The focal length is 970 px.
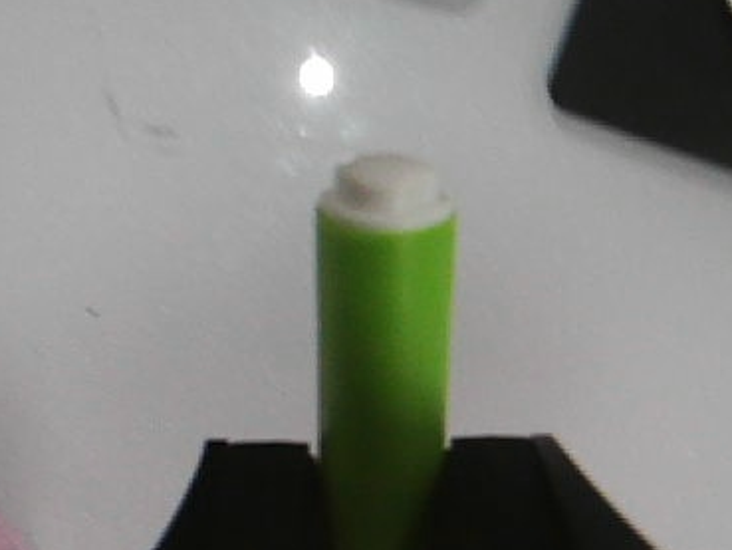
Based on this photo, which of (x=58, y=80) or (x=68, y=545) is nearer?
(x=68, y=545)

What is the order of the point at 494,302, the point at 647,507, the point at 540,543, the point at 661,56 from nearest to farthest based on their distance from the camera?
the point at 540,543, the point at 647,507, the point at 494,302, the point at 661,56

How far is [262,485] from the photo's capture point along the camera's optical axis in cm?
10.4

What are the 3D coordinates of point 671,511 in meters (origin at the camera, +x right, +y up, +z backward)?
(0.096, -0.074, -0.311)

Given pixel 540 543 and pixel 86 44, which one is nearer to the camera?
pixel 540 543

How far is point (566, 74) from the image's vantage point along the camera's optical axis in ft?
1.159

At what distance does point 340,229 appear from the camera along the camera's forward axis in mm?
94

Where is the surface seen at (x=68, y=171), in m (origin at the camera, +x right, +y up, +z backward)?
(-0.107, 0.037, -0.352)

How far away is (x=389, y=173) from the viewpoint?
94 millimetres

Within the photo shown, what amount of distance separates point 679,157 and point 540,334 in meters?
0.082

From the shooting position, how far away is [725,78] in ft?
1.150

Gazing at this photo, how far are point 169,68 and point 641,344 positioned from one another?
19.6 cm

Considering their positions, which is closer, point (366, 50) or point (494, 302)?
point (494, 302)

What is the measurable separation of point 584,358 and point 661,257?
0.148 feet

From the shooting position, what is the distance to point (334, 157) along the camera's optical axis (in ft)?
1.149

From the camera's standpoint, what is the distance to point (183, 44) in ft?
1.195

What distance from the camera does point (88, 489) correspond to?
32.0 cm

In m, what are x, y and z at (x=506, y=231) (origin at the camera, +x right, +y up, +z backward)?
(0.049, 0.015, -0.340)

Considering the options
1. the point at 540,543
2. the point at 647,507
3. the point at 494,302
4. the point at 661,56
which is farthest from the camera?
the point at 661,56

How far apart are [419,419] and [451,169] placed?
0.824ft

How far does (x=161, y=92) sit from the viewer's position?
0.359 metres

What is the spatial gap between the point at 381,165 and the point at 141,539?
25.0cm

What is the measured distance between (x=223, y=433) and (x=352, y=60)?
0.470 ft
